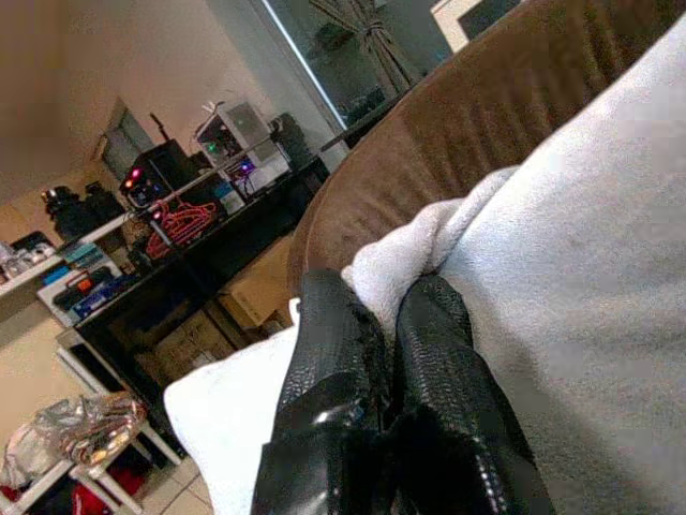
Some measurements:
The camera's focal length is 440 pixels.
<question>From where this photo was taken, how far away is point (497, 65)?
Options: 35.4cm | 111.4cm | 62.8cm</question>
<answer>62.8cm</answer>
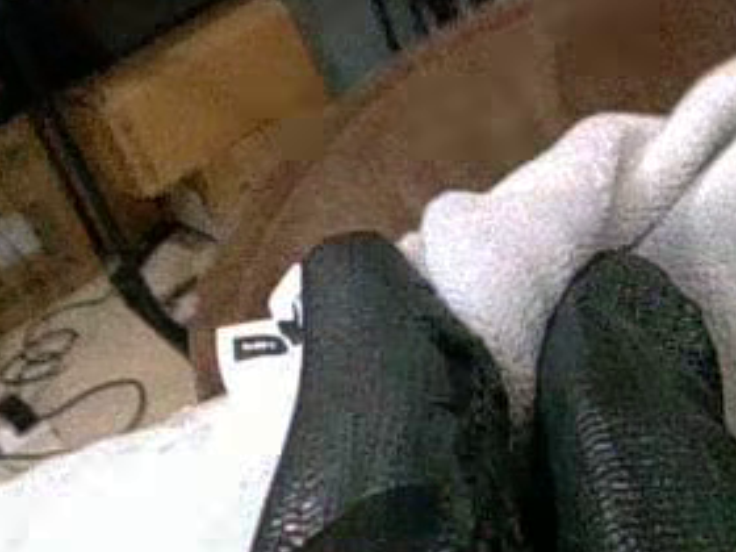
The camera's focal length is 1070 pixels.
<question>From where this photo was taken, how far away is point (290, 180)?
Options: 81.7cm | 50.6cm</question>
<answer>81.7cm</answer>
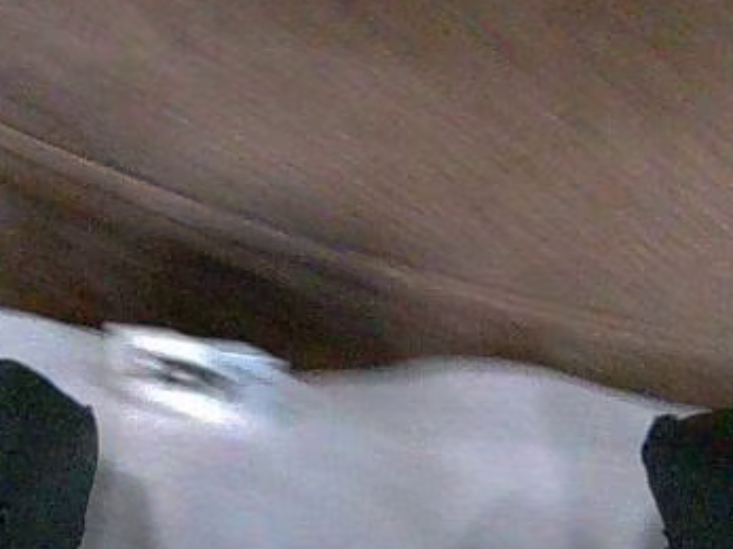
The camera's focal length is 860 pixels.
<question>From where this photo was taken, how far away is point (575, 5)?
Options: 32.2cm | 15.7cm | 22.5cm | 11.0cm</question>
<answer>15.7cm</answer>
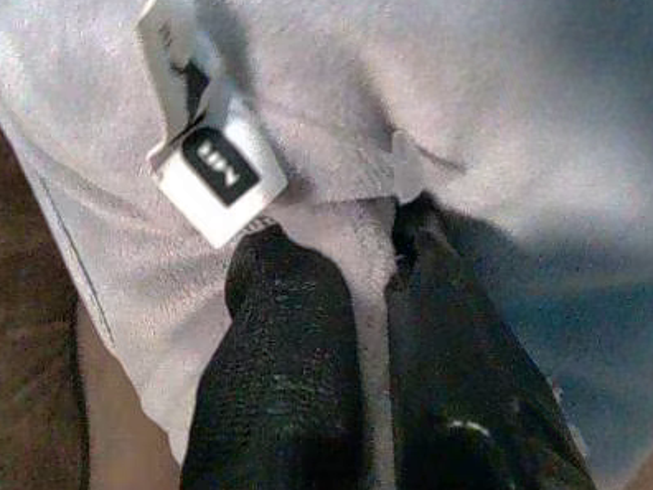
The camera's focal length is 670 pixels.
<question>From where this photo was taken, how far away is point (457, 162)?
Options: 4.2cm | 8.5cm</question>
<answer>8.5cm</answer>
